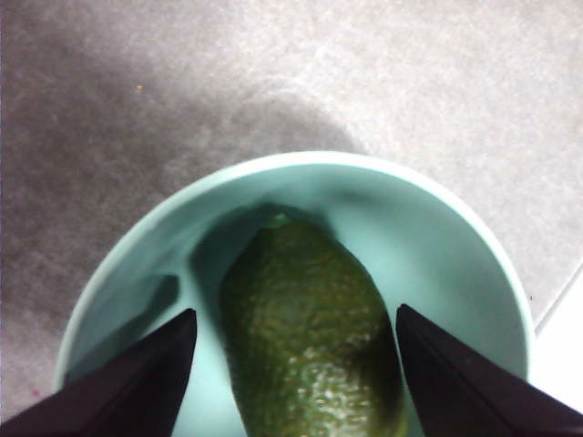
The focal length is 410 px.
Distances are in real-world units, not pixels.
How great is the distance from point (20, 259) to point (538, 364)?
20.9 centimetres

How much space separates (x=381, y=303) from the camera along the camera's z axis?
0.371 ft

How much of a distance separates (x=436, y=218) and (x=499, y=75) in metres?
0.088

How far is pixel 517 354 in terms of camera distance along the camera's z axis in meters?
0.115

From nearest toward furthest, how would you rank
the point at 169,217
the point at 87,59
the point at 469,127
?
1. the point at 169,217
2. the point at 87,59
3. the point at 469,127

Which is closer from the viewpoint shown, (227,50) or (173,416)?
(173,416)

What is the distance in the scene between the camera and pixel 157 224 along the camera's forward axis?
9.7 centimetres

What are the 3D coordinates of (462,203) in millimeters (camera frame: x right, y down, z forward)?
(66, -6, 168)

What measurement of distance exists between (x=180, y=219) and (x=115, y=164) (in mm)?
51

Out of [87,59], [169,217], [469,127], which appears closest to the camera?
[169,217]

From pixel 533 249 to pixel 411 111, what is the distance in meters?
0.079

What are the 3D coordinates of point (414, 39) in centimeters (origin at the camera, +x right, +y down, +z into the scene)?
(4.5, -6.9, 16.0)

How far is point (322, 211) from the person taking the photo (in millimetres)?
144

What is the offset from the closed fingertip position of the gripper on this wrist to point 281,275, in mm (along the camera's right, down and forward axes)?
(-5, -15, -16)

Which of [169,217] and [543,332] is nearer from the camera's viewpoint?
[169,217]

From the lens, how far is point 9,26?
13.5 centimetres

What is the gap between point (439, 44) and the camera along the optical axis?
0.531 ft

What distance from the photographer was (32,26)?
13.6cm

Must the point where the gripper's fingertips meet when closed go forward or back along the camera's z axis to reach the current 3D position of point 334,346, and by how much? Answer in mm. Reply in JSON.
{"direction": "back", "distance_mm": 25}

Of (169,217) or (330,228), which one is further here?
(330,228)

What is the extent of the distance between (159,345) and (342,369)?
0.043m

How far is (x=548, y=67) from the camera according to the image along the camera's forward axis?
171mm

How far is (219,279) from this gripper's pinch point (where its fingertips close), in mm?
39

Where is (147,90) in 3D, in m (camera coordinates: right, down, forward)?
(-0.052, -0.045, 0.144)

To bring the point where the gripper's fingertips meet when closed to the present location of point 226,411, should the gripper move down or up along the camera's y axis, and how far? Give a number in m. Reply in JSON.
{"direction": "down", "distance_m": 0.039}

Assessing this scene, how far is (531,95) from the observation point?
0.558 feet

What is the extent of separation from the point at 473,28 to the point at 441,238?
3.74 inches
